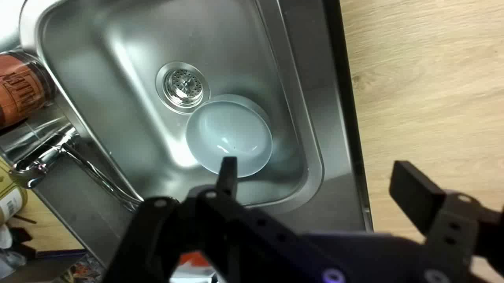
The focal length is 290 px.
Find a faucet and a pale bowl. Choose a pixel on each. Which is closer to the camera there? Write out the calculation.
Faucet: pixel (43, 157), depth ≈ 47.0 cm
Pale bowl: pixel (228, 135), depth ≈ 60.8 cm
Comparison: 47.0 < 60.8
Answer: faucet
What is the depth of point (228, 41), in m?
0.507
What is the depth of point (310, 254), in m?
0.075
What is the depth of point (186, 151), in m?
0.661
